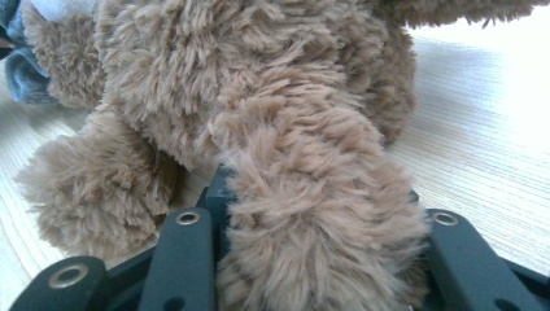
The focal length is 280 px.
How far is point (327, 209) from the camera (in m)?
0.064
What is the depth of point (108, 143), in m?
0.112
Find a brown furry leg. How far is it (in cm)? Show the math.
Pixel: (97, 178)
Opposite edges: (44, 145), (152, 236)
Apparent size = sqrt((152 - 44)**2 + (236 - 145)**2) = 141 px
True size ~ 5.5 cm
Distance from the camera = focal length * true size / apparent size = 280 * 5.5 / 141 = 10.9 cm
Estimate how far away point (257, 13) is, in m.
0.082
